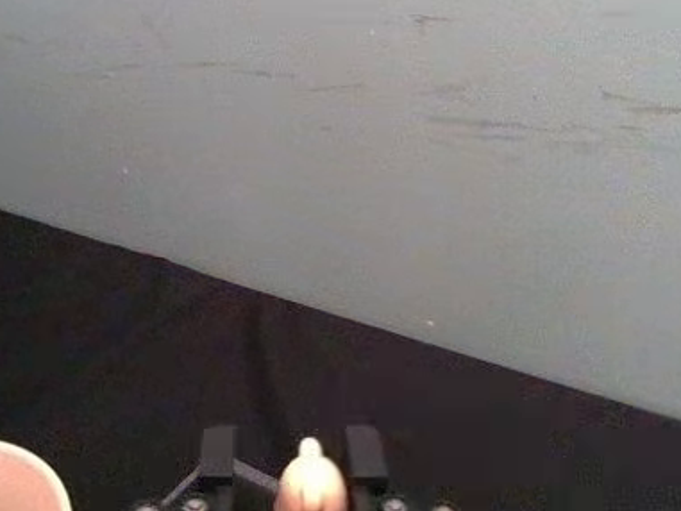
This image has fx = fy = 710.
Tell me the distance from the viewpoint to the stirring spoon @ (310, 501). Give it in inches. 5.8 in.
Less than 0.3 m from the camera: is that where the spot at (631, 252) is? No.
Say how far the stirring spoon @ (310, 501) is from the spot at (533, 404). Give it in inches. 12.7 in.
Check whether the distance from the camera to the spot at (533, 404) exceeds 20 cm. Yes.
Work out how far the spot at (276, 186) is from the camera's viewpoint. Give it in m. 0.523 m.
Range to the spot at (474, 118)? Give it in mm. 430 mm.
